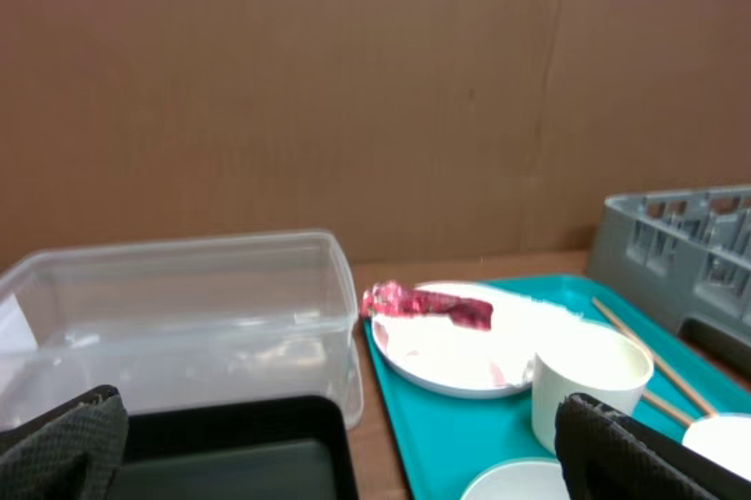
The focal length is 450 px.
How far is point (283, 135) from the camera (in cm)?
57.2
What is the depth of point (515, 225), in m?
0.660
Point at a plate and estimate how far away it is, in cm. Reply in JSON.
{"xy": [463, 361], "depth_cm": 43.0}
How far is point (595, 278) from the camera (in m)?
0.593
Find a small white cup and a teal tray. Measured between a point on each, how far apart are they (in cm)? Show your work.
Small white cup: at (590, 361), depth ≈ 35.5 cm
Teal tray: at (458, 435), depth ≈ 36.3 cm
Gap in the image plane ≈ 11.9 cm
Depth gap = 36.3 - 35.5 = 0.8 cm
Total distance = √(gap in the image plane² + depth gap²) = √(11.9² + 0.8²) = 11.9 cm
